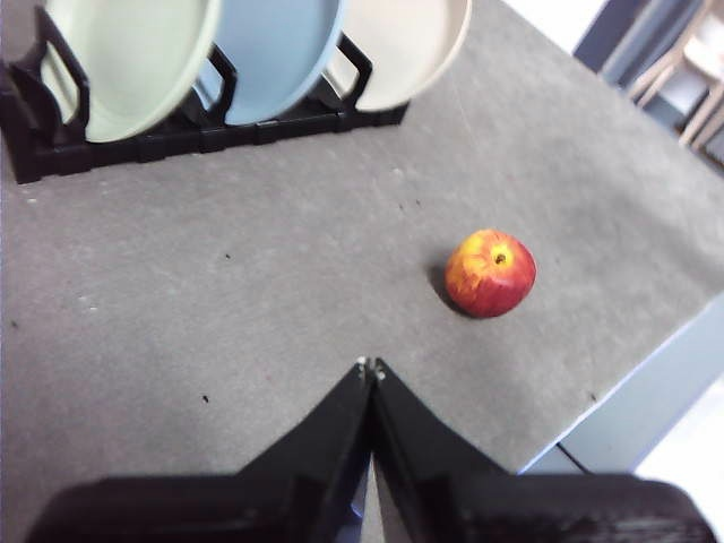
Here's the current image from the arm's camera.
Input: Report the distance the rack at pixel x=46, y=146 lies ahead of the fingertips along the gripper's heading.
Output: Around 11 in forward.
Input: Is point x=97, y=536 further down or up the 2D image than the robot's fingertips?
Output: Point x=97, y=536 is further down in the 2D image.
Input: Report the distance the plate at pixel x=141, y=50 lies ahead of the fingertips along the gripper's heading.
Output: Around 13 in forward.
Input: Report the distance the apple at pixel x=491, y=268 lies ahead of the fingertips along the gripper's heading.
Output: Around 11 in forward.
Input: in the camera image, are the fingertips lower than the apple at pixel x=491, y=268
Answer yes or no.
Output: Yes.
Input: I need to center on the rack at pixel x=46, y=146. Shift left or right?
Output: Left, that's it.
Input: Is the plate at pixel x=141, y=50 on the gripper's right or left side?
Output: The answer is left.
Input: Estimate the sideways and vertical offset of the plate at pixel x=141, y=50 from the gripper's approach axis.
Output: To center the plate at pixel x=141, y=50 on the tool axis, the gripper moves 7 in left and 4 in up.
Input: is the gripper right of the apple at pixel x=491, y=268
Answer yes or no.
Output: No.
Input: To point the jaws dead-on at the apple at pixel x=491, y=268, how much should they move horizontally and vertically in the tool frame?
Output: Move the gripper 4 in right and 3 in down.
